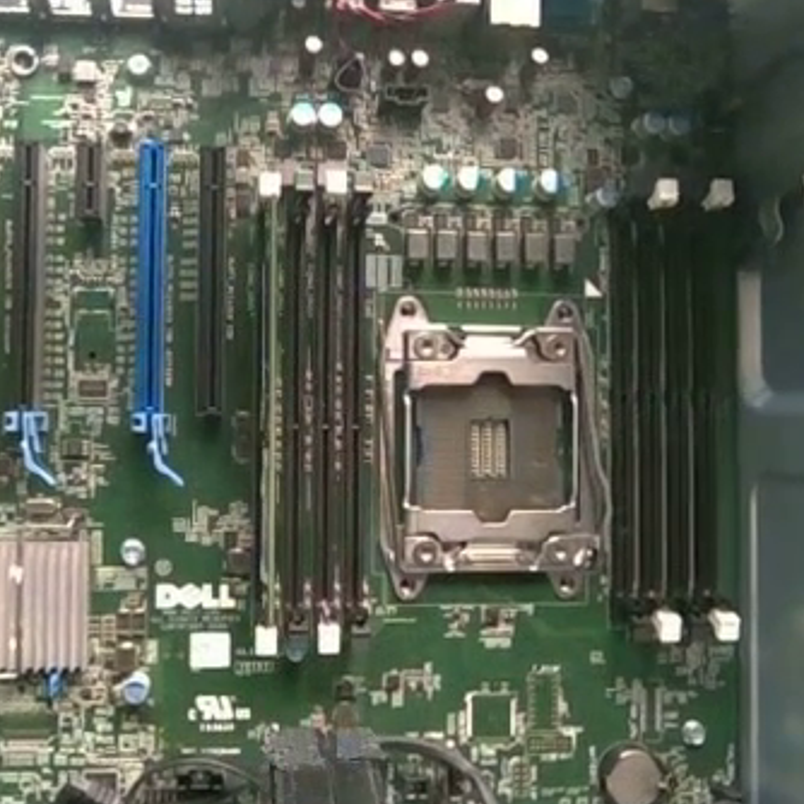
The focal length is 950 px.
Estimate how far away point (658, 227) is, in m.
0.340
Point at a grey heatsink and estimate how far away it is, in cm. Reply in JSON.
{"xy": [20, 593], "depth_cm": 31.2}
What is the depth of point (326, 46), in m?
0.335
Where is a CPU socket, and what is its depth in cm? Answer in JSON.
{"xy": [485, 477], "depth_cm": 33.1}
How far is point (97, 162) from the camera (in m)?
0.320
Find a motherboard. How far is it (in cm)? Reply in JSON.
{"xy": [256, 374], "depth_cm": 32.9}
